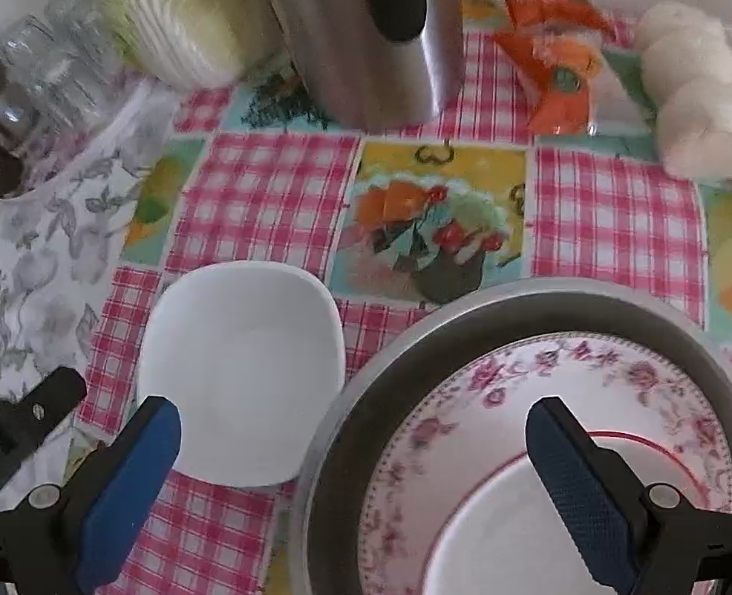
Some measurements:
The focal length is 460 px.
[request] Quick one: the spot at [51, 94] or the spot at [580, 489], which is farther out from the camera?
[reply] The spot at [51, 94]
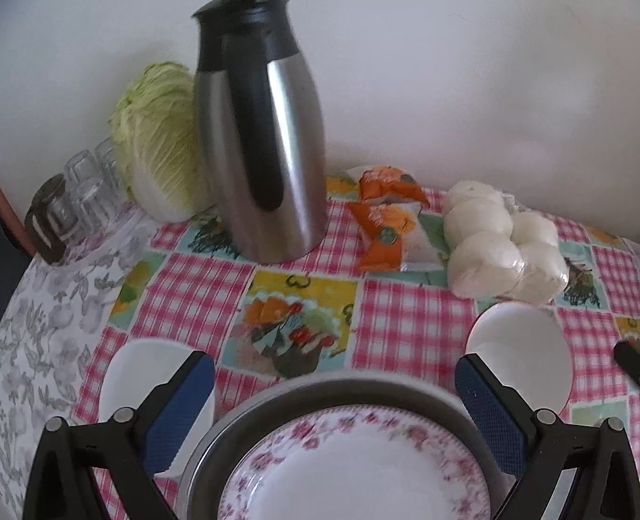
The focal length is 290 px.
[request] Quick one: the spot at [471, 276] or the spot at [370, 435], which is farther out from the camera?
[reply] The spot at [471, 276]
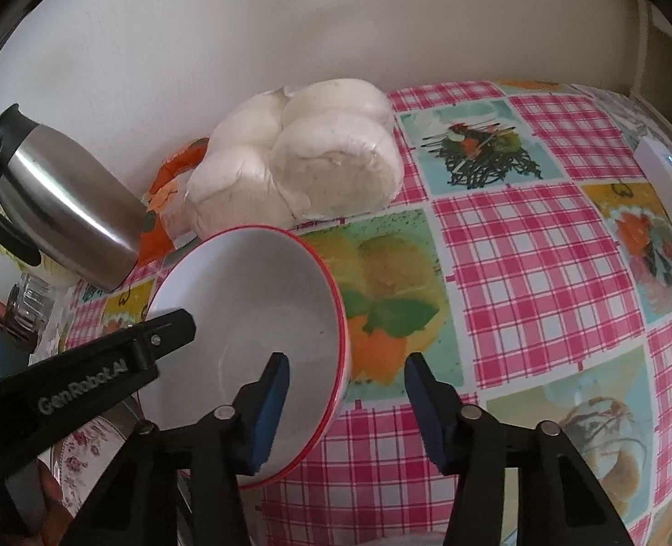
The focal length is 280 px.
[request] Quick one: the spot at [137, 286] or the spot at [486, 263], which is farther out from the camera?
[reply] The spot at [137, 286]
